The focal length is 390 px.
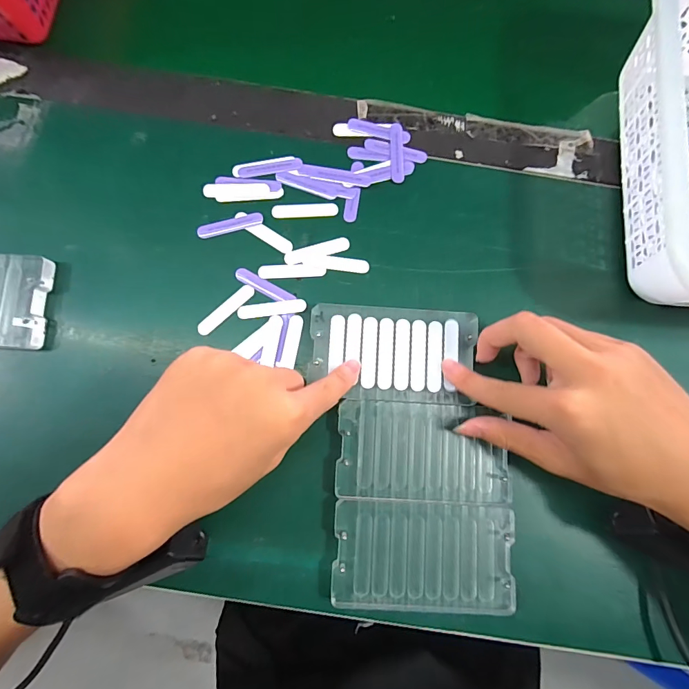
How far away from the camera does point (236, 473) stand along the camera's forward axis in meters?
0.193

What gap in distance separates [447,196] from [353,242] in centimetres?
8.6

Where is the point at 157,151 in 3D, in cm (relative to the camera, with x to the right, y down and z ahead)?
(-14.9, -15.4, 30.7)

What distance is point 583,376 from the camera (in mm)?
208

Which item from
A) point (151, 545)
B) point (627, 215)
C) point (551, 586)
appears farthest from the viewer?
point (627, 215)

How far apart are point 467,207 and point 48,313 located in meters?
0.331

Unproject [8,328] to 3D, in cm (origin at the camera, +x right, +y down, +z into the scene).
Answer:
(-23.9, -1.2, 27.4)

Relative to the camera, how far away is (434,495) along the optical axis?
0.265 metres

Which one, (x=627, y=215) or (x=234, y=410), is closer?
(x=234, y=410)

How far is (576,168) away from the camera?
317mm

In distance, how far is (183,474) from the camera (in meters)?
0.187

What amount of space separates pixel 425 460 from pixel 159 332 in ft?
0.715

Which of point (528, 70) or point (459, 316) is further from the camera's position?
point (528, 70)

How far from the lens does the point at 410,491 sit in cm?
26.5

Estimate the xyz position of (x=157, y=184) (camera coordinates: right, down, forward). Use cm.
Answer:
(-14.7, -12.6, 30.3)

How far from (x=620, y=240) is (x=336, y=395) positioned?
25.8 cm

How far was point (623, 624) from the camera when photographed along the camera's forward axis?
0.888ft

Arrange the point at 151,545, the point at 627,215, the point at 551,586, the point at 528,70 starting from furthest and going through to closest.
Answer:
1. the point at 528,70
2. the point at 627,215
3. the point at 551,586
4. the point at 151,545

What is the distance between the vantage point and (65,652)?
0.693 meters

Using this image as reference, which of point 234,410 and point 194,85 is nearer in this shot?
point 234,410

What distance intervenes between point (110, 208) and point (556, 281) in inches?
13.91

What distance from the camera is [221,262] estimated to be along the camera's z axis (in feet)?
0.975

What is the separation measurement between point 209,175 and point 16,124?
161 millimetres
